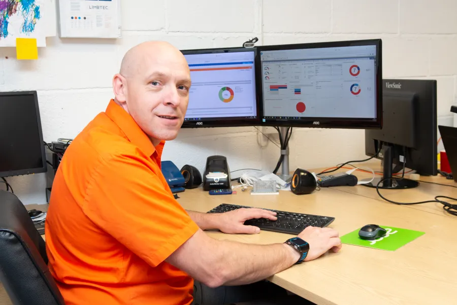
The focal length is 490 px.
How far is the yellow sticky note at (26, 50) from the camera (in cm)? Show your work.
Endpoints: (15, 48), (37, 48)
Actual size ~ 8.6 cm
Size in the image = 37 - 15 = 22 px
Depth = focal length * actual size / size in the image = 490 * 8.6 / 22 = 191.5 cm
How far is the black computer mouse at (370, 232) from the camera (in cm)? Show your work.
Endpoints: (358, 232), (386, 232)
Actual size ~ 8.4 cm
Size in the image = 386 - 358 = 28 px
Depth = focal length * actual size / size in the image = 490 * 8.4 / 28 = 147.0 cm
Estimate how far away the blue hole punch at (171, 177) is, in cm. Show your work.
Endpoints: (165, 160), (181, 192)
Actual size ~ 15.7 cm
Size in the image = sqrt((181 - 165)**2 + (192 - 160)**2) = 36 px
Depth = focal length * actual size / size in the image = 490 * 15.7 / 36 = 213.7 cm
